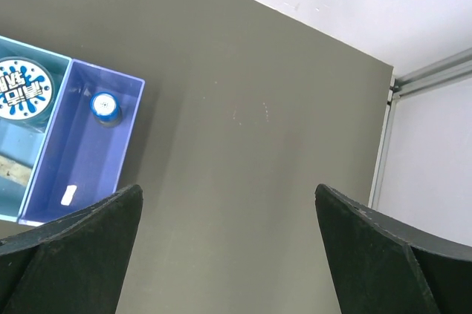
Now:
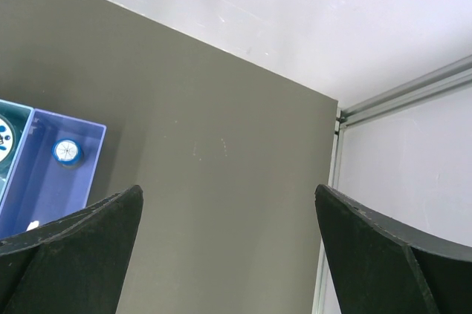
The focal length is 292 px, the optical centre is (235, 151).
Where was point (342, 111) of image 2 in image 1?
[396, 79]
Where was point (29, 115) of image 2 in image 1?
[67, 66]
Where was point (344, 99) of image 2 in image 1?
[401, 65]
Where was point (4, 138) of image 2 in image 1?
[44, 88]
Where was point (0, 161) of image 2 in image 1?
[39, 112]
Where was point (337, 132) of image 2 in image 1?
[390, 103]
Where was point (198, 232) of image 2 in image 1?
[235, 200]
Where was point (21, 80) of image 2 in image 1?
[60, 33]
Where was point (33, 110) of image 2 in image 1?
[71, 60]
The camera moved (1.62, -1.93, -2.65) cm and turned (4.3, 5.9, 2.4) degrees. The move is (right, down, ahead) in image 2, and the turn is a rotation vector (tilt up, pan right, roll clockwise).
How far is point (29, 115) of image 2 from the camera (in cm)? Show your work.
In image 1: (67, 66)
Lens distortion: small
Corrected for the turn = (67, 66) rotated by (-4.3, -5.9, -2.4) degrees = (25, 92)
Parallax in y = 92 - 115 = -23 px
Pixels from centre = 92 - 151 = -59 px
Depth = (focal length * move down - pixels from centre * move ahead) / parallax = (292 * (-1.93) - (-59) * (-2.65)) / (-23) = (-563.56 - 156.35) / (-23) = -719.91 / (-23) = 31.3 cm
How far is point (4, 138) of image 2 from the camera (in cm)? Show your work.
In image 1: (44, 88)
Lens distortion: small
Corrected for the turn = (44, 88) rotated by (-4.3, -5.9, -2.4) degrees = (-2, 116)
Parallax in y = 116 - 138 = -22 px
Pixels from centre = 116 - 151 = -35 px
Depth = (focal length * move down - pixels from centre * move ahead) / parallax = (292 * (-1.93) - (-35) * (-2.65)) / (-22) = (-563.56 - 92.75) / (-22) = -656.31 / (-22) = 29.8 cm
